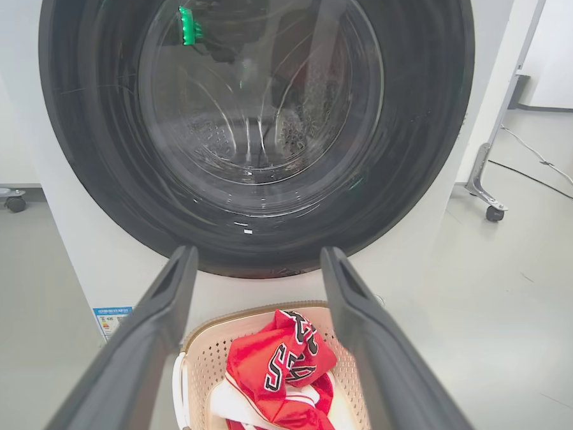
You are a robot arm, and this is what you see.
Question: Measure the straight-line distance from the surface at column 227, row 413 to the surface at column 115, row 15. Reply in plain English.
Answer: The distance separating the surface at column 227, row 413 and the surface at column 115, row 15 is roughly 0.497 m.

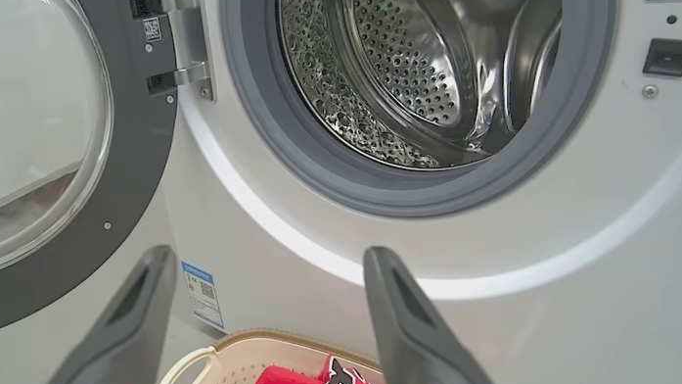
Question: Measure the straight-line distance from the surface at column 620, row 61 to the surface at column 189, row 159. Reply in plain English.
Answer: The distance separating the surface at column 620, row 61 and the surface at column 189, row 159 is roughly 0.405 m.

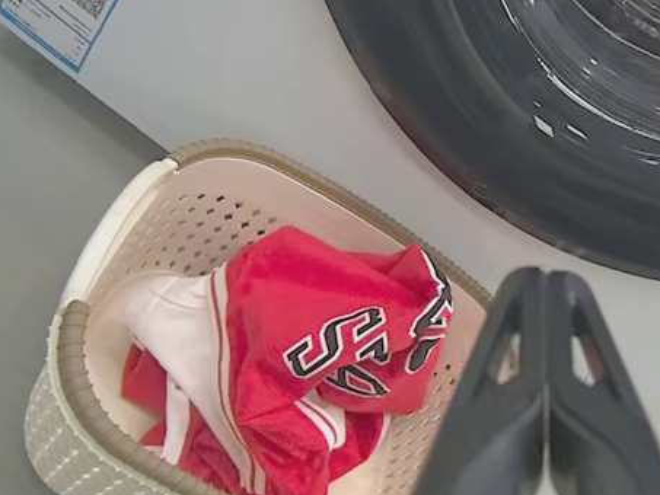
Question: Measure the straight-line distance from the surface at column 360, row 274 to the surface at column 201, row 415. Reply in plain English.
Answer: The distance separating the surface at column 360, row 274 and the surface at column 201, row 415 is roughly 0.113 m.

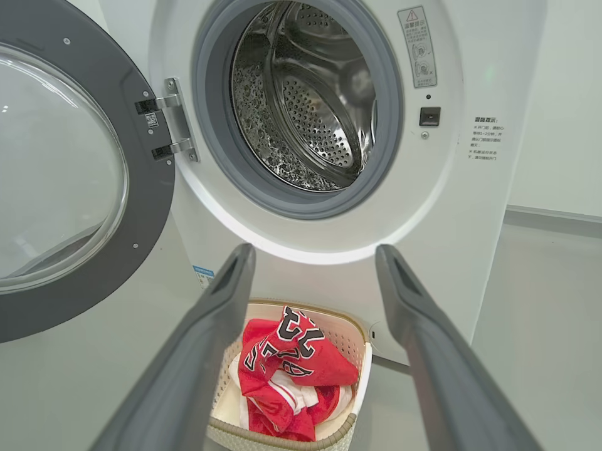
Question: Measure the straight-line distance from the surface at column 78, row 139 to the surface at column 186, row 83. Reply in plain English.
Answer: The distance separating the surface at column 78, row 139 and the surface at column 186, row 83 is roughly 0.172 m.

